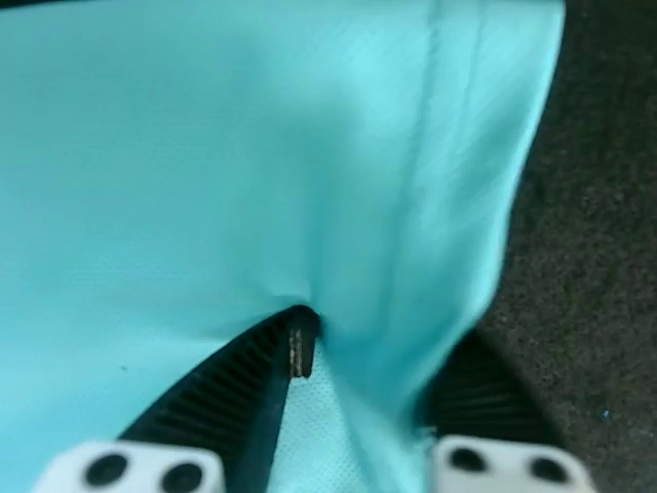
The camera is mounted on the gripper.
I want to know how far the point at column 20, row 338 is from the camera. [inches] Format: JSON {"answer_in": 4.7}
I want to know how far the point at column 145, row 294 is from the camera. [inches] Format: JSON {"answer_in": 4.7}
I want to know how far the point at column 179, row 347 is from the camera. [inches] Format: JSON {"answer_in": 4.9}
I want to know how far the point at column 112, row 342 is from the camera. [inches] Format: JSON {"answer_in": 4.8}
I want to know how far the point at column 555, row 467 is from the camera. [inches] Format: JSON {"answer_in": 3.0}
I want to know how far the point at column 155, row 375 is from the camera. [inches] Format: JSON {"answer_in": 5.0}
